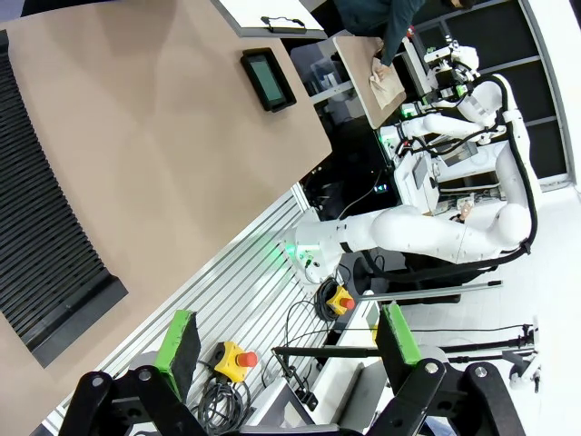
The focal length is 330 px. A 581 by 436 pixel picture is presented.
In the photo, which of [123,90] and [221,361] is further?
[221,361]

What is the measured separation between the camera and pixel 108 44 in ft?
1.65

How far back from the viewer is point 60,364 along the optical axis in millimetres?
366

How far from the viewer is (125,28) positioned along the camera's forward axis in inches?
21.07

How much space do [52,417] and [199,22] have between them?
944 mm

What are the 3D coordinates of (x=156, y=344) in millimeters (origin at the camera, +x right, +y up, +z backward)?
(-293, -266, -650)

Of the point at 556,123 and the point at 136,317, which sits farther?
the point at 556,123

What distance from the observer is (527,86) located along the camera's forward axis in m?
3.46

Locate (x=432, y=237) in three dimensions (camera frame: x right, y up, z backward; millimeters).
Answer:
(384, -38, -833)

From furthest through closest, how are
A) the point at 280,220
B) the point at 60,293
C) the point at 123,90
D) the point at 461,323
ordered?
1. the point at 461,323
2. the point at 280,220
3. the point at 123,90
4. the point at 60,293

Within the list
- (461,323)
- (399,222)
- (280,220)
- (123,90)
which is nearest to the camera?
(123,90)

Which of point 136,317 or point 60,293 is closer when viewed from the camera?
point 60,293

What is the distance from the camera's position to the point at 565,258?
282.7 centimetres

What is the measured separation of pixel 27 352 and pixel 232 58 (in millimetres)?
792

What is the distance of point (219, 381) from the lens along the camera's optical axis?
73.5 centimetres

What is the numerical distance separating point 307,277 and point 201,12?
0.85 metres

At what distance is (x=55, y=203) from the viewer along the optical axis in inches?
15.46

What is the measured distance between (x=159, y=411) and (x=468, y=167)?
485.8 cm

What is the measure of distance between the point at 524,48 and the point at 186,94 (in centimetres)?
476.0

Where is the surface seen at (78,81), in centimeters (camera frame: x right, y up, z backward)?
(-36.9, 24.8, -45.4)

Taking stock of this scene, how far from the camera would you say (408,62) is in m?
3.96

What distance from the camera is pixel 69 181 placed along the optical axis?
433 millimetres

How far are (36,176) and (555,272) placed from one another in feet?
13.60
